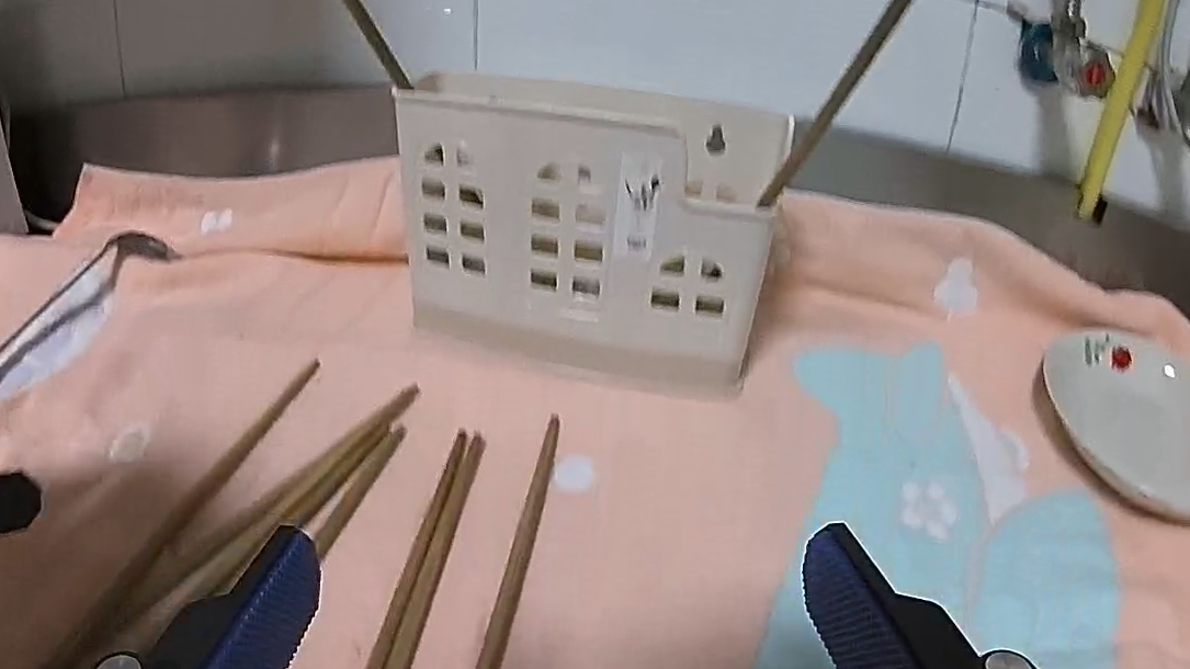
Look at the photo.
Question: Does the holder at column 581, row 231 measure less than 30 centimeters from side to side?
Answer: Yep.

